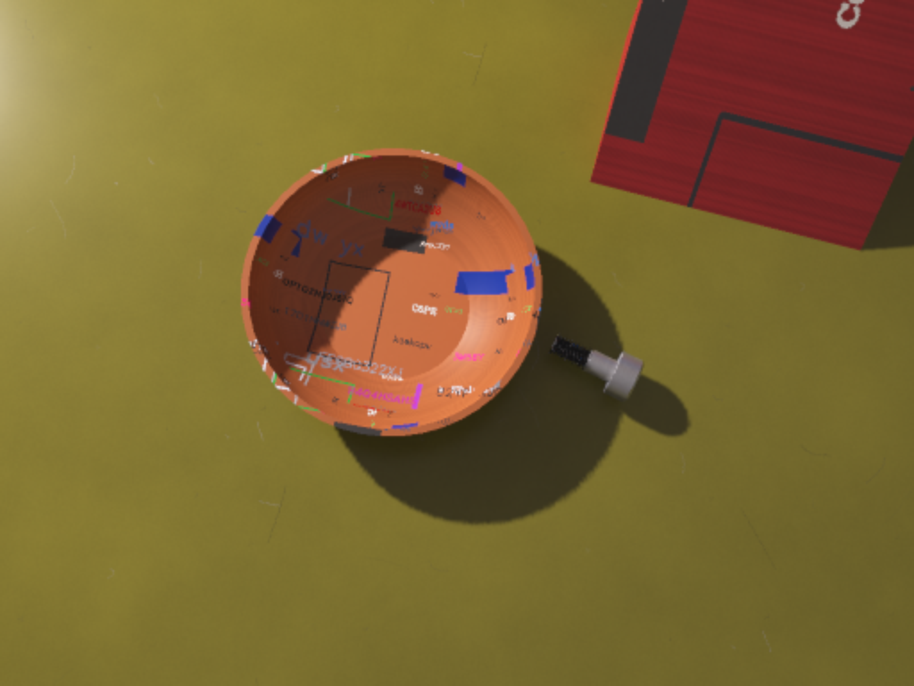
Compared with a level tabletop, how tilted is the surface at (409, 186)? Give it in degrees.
47
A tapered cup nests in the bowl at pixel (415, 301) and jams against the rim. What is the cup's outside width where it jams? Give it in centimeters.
9.1
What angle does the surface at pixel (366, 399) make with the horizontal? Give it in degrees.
40
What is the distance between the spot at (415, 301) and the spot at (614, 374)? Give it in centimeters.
7.2
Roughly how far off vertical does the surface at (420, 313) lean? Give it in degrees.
90
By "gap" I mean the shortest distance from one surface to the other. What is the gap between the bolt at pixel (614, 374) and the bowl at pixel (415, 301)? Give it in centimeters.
1.2
